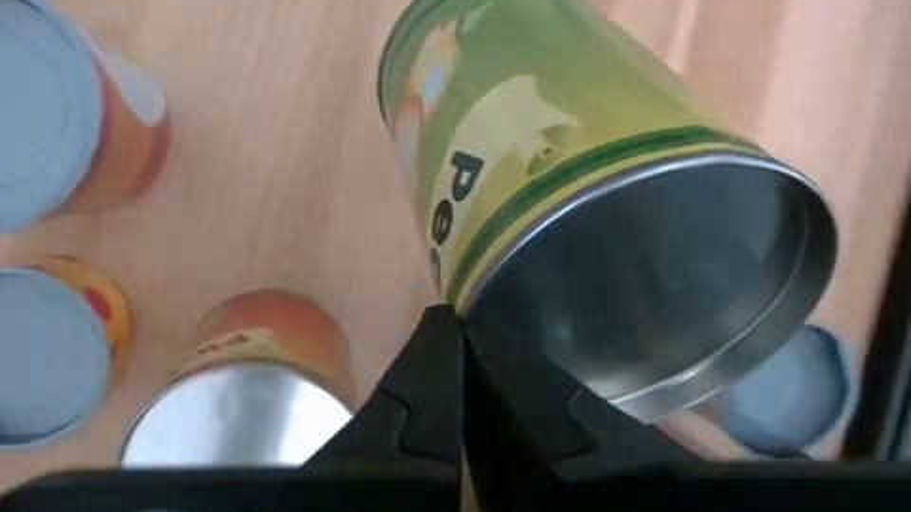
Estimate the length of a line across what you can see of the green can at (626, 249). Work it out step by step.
Physical span ≈ 11.1 cm
Endpoints: (386, 49), (760, 361)
Span in pixels = sqrt((760 - 386)^2 + (361 - 49)^2) = 487 px
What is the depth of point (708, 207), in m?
0.12
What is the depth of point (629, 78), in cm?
11.2
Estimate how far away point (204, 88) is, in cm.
23.8
